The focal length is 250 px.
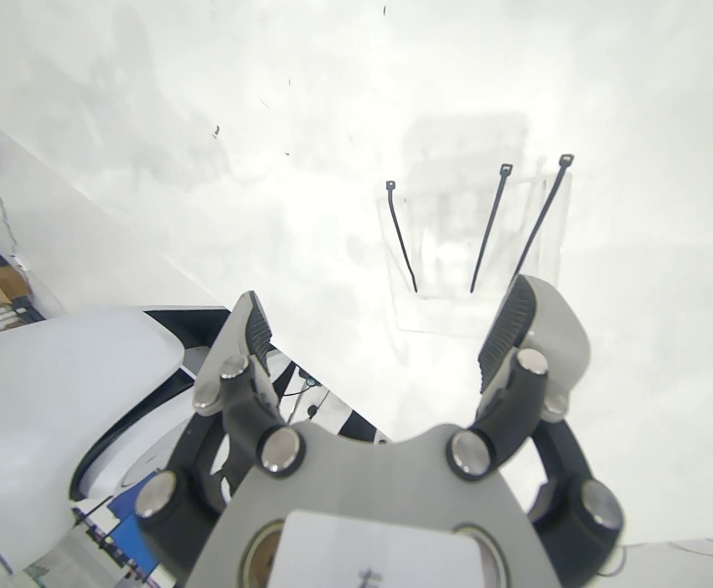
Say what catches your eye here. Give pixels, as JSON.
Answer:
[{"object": "clear sheet", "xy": [446, 311]}]

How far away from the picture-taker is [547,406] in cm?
7.3

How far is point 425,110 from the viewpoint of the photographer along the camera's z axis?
0.154 meters

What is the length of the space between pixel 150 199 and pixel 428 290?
13.56 inches

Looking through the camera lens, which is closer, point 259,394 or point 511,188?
point 259,394

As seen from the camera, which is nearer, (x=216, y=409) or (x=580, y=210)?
(x=216, y=409)

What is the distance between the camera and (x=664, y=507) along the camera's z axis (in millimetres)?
194

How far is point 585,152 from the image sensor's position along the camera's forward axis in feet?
0.438

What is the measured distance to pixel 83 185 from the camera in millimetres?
342

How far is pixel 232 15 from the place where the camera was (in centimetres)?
17.7

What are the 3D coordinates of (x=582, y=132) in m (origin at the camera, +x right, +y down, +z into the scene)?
(0.108, -0.075, 0.131)

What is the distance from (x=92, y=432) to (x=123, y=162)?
0.311 meters

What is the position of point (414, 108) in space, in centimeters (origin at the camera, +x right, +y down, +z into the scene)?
(2.3, -10.5, 15.6)

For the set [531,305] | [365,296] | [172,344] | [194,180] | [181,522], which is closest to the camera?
[181,522]

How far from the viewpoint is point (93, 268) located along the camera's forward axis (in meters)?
2.222

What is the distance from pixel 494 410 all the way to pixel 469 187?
5.33 inches

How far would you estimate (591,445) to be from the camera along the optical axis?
198mm

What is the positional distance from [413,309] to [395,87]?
0.527 feet
